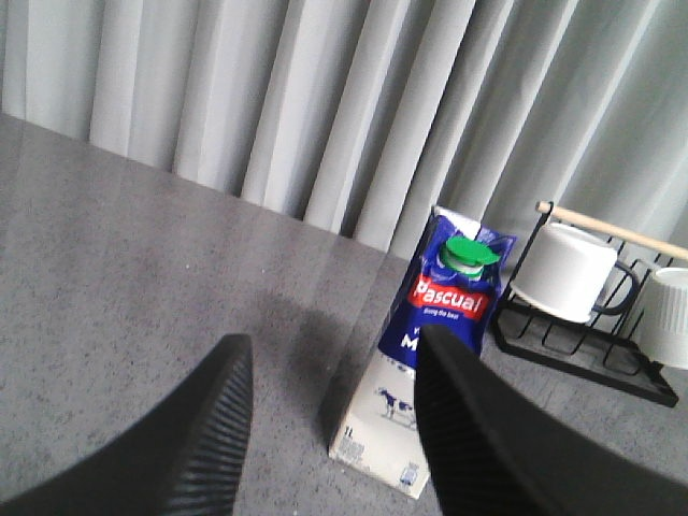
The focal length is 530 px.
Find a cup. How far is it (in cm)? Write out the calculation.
Location: (567, 266)
Opposite edges: (528, 253), (629, 304)
Span in pixels = sqrt((629 - 528)**2 + (304 - 253)**2) = 113 px
Real span ~ 12.8 cm
Distance = focal length * real span / span in pixels = 530 * 12.8 / 113 = 60.0 cm
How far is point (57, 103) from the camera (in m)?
0.84
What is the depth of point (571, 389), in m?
0.62
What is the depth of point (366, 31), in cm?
72.0
